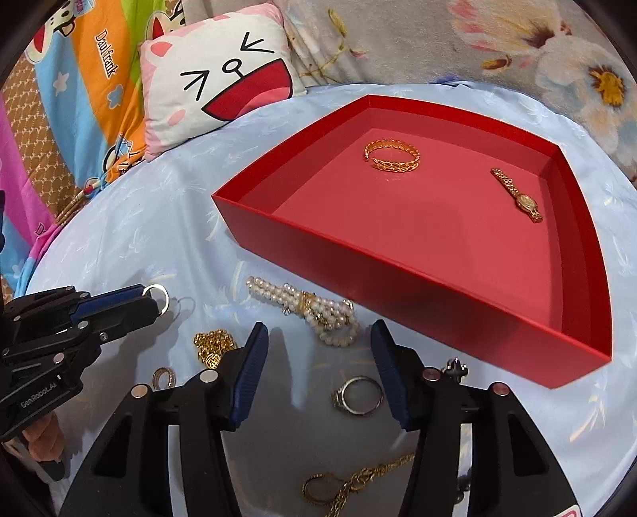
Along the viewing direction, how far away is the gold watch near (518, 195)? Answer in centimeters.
16.4
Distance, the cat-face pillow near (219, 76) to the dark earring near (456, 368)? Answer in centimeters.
54.7
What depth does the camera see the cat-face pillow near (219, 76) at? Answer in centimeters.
33.7
